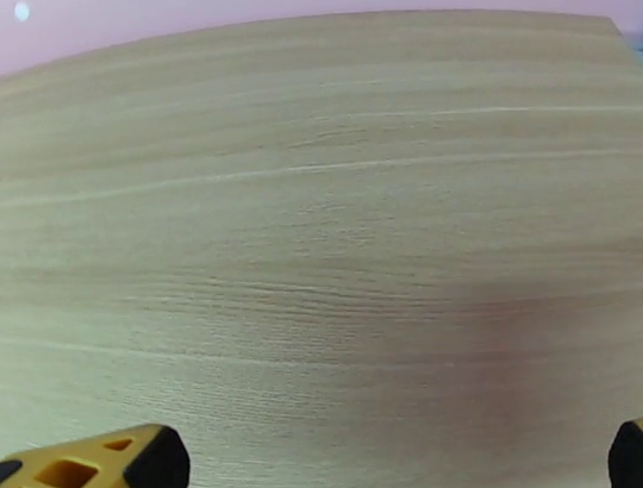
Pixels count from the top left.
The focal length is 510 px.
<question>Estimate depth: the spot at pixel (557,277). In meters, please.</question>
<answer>around 0.245 meters</answer>
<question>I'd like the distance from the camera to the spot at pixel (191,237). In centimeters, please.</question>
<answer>around 29.4 centimeters</answer>
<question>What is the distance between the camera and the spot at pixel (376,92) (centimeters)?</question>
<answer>around 35.0 centimeters</answer>
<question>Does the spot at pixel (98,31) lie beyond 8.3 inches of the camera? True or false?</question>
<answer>true</answer>
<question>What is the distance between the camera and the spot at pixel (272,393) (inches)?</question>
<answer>around 9.1 inches</answer>
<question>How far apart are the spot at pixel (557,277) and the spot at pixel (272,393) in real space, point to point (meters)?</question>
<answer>around 0.158 meters</answer>
